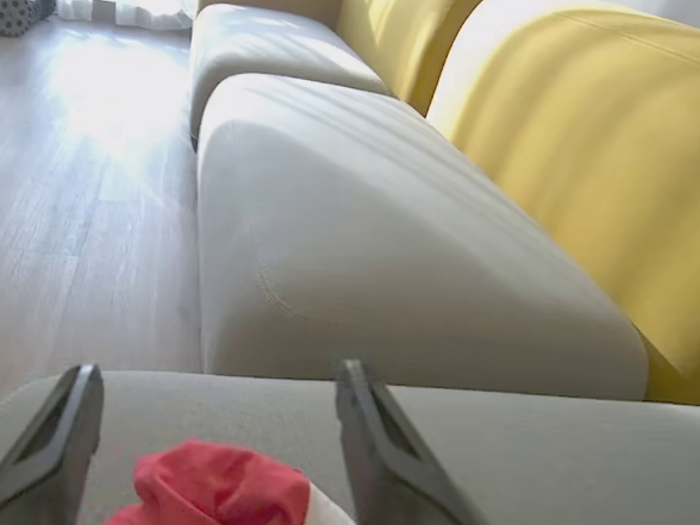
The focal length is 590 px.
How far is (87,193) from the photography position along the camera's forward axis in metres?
1.479

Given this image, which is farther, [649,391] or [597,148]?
[597,148]

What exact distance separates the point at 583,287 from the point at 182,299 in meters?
0.728

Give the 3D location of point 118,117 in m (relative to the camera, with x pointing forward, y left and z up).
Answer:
(2.003, 0.817, 0.522)

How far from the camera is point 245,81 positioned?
1471 mm

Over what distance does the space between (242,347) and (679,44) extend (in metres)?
0.819

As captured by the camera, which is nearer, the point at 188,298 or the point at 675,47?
the point at 675,47

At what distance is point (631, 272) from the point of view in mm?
927

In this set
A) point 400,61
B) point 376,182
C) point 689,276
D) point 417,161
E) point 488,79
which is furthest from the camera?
point 400,61

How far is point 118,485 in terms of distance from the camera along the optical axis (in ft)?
1.241

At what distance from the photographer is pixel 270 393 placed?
1.699ft

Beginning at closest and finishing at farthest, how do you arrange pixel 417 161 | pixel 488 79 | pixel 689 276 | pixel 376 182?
pixel 689 276, pixel 376 182, pixel 417 161, pixel 488 79

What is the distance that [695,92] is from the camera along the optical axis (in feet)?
3.046

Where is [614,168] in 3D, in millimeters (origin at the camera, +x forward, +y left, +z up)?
(995, -384, 139)

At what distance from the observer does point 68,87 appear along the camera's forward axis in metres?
2.152

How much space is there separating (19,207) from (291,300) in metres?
0.980

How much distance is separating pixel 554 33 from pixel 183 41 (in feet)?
8.227

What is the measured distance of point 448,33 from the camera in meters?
1.705

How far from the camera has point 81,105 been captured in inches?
79.64

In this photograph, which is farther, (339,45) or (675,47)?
(339,45)

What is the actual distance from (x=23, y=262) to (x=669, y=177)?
1142mm

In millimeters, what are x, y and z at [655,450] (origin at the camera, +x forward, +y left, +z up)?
(605, -272, -173)

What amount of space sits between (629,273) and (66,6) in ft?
11.303
